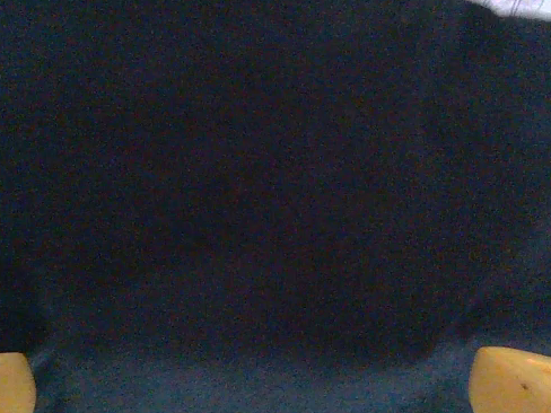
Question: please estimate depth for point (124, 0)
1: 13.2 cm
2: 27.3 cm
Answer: 1: 13.2 cm

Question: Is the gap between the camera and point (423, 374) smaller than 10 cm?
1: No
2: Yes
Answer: 1: No

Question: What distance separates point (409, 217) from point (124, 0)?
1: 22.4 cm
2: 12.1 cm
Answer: 2: 12.1 cm

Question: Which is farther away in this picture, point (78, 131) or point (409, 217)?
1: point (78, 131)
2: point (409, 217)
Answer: 2: point (409, 217)

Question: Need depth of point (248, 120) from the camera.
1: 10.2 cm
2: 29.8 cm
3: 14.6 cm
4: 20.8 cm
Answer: 3: 14.6 cm

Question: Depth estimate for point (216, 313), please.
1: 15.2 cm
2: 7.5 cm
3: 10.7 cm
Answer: 1: 15.2 cm

